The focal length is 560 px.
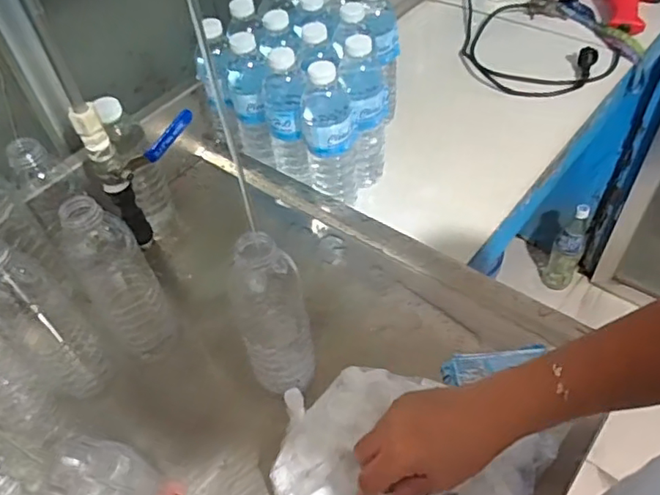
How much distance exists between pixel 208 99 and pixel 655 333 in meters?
0.588

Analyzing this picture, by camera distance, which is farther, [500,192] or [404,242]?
[500,192]

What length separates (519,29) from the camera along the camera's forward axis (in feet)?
3.322

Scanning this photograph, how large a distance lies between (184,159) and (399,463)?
0.531 metres

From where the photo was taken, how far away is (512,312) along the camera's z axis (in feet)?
1.915

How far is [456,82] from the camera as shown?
92.1 centimetres

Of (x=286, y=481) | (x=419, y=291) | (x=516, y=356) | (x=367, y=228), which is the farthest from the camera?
(x=367, y=228)

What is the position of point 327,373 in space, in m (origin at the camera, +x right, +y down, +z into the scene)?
(-0.002, 0.129, 0.561)

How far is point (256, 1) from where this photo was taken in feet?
2.480

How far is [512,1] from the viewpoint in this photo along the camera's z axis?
3.487 ft

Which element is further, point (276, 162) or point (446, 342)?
point (276, 162)

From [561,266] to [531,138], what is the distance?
87.5 centimetres

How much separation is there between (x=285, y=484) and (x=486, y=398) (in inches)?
7.27

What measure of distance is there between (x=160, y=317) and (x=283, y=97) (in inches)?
12.03

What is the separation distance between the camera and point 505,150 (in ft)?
2.705

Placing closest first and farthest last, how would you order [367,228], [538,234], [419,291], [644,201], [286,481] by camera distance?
[286,481]
[419,291]
[367,228]
[644,201]
[538,234]

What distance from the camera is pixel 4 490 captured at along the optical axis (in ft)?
1.678

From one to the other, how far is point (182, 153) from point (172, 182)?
0.043 meters

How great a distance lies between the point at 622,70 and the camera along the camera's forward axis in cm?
91.6

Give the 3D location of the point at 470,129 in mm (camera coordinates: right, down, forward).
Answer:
(213, -178, 852)

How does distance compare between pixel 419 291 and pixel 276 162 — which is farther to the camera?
pixel 276 162

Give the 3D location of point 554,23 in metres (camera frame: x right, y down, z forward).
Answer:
(0.398, -0.397, 1.009)

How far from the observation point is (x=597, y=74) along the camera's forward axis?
0.912 meters
